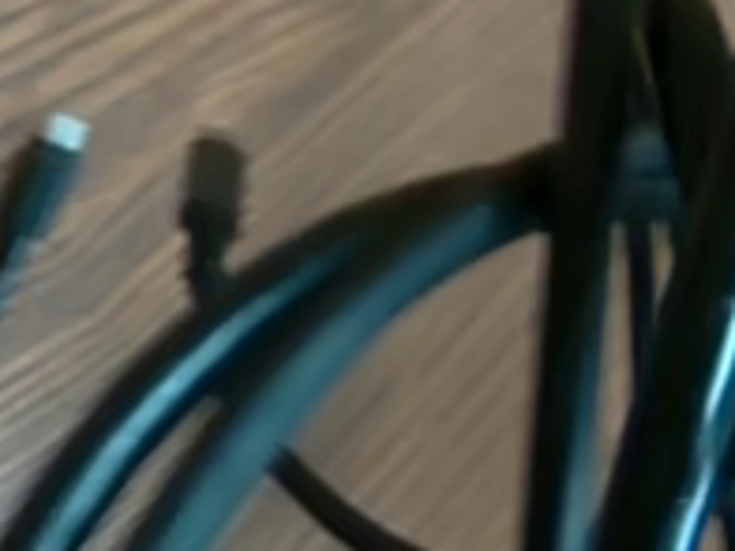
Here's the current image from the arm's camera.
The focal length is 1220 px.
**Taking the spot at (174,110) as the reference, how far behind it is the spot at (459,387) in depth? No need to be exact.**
Roughly 3 inches.

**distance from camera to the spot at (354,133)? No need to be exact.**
Roughly 14 inches from the viewpoint.

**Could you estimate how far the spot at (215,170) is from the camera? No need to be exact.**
The camera is 13 inches from the spot at (215,170).

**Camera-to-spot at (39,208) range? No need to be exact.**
Depth: 11 inches.

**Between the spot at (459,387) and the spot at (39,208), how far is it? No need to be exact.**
About 6 inches.

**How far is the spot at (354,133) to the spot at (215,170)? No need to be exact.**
~2 inches

